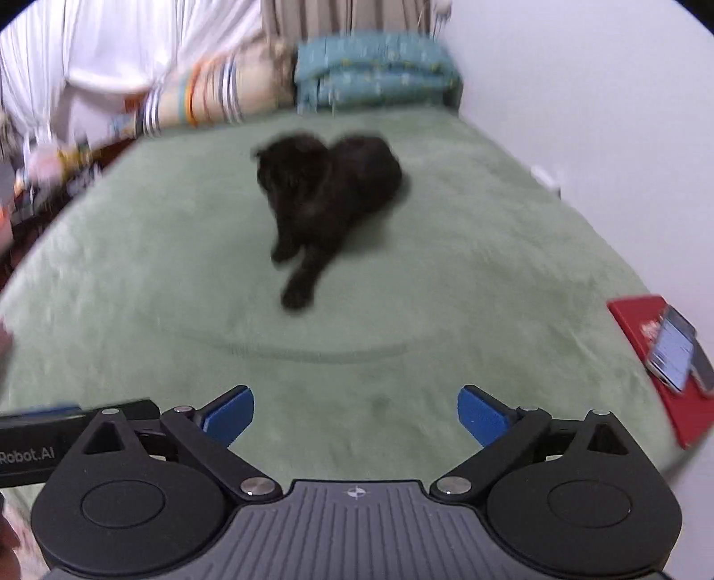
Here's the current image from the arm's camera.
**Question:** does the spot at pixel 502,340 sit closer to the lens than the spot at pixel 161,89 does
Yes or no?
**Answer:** Yes.

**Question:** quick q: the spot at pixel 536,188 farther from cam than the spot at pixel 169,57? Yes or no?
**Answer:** No.

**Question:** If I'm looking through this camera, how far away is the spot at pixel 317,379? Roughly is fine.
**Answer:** 35 cm.

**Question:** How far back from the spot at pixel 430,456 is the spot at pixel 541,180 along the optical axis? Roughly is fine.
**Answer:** 42 cm.

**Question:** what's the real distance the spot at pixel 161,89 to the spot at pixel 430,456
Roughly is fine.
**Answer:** 168 cm.

